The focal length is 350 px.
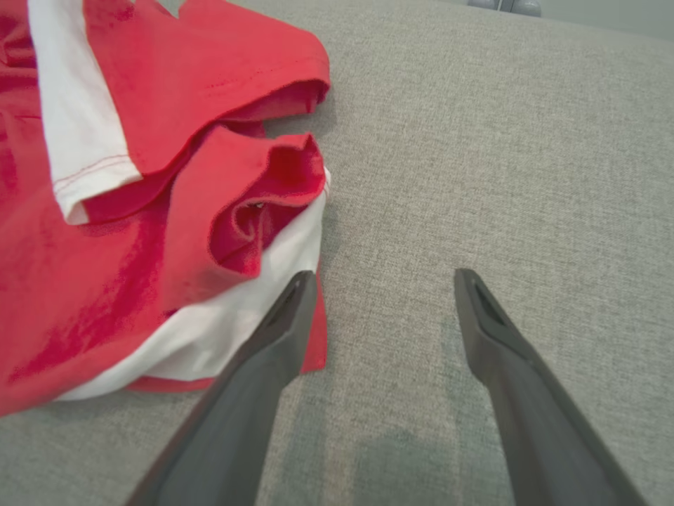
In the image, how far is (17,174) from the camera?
179 millimetres

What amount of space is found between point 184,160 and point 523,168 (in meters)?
0.157

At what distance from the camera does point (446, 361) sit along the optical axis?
0.130 meters

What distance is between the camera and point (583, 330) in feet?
0.419

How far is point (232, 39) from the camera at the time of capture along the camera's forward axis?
17.1cm

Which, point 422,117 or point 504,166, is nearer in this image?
point 504,166

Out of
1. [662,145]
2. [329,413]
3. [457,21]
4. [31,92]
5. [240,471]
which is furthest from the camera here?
[457,21]

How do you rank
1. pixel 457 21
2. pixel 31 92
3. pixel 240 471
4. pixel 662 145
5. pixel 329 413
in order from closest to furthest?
pixel 240 471 < pixel 329 413 < pixel 662 145 < pixel 31 92 < pixel 457 21

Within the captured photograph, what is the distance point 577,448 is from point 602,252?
120 mm

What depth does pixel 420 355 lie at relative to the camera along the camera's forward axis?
0.132 meters

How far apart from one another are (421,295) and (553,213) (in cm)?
7.6

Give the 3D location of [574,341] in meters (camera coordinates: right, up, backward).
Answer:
(0.094, -0.035, -0.127)

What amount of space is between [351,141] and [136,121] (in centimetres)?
9.9

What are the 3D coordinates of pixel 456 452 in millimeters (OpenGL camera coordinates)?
(42, -70, -117)

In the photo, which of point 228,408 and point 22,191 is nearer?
point 228,408

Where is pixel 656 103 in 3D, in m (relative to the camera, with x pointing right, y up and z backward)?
(0.188, 0.089, -0.180)

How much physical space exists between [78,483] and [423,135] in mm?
210

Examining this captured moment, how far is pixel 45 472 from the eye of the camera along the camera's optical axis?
13.6 centimetres

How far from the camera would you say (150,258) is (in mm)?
150

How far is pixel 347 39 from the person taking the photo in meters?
0.232

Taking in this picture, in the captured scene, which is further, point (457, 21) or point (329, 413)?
point (457, 21)

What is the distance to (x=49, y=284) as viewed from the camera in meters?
0.138

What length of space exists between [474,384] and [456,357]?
1.2cm
